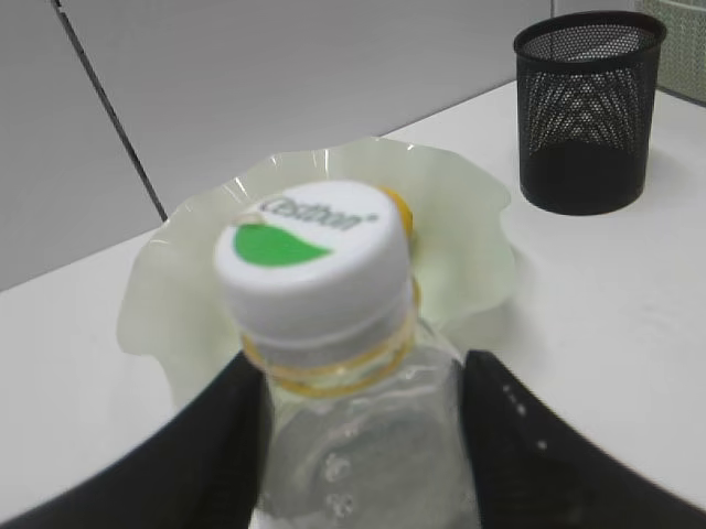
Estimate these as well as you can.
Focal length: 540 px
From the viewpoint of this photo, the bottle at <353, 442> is 0.101 meters away.
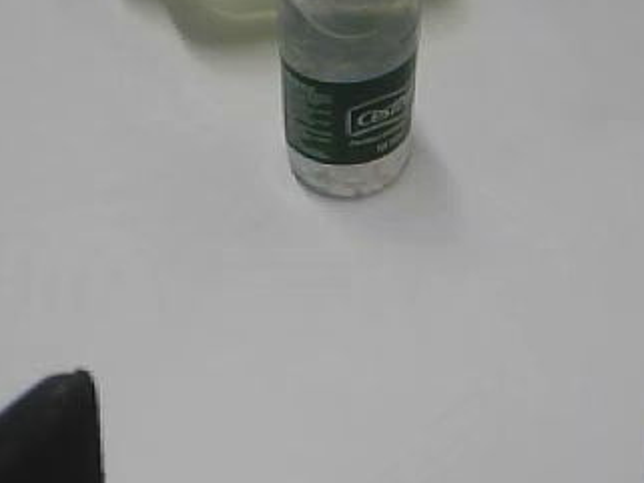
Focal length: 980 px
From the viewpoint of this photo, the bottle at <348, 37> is 0.373 meters away.
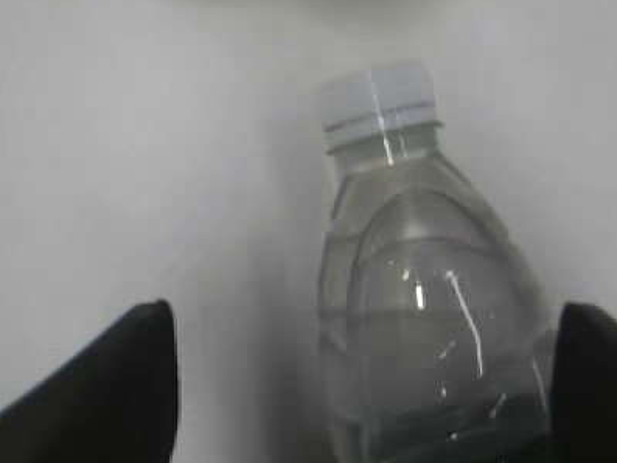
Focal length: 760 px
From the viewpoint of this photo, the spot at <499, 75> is 0.229 meters away.
